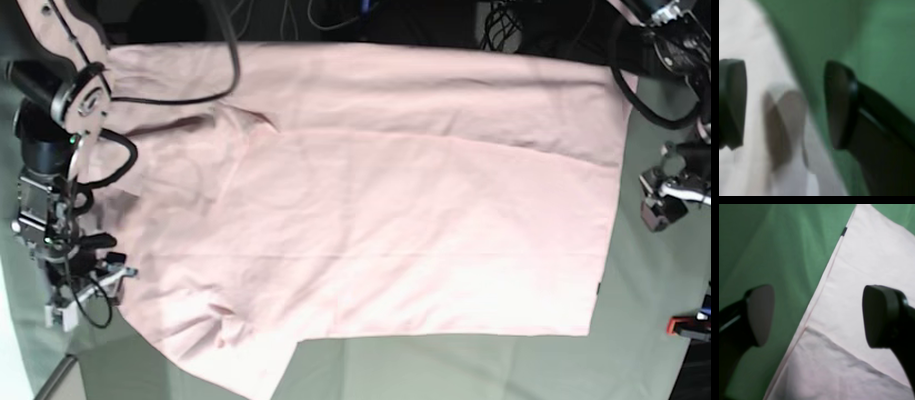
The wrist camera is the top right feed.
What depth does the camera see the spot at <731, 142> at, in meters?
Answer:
0.091 meters
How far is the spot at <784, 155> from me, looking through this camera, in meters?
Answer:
0.142 meters
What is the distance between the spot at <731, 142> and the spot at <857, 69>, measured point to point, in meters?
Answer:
0.102 meters
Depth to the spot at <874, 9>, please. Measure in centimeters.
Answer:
16.7 centimeters
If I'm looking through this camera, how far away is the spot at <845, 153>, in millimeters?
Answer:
148 millimeters
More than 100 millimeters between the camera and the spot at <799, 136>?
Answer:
yes
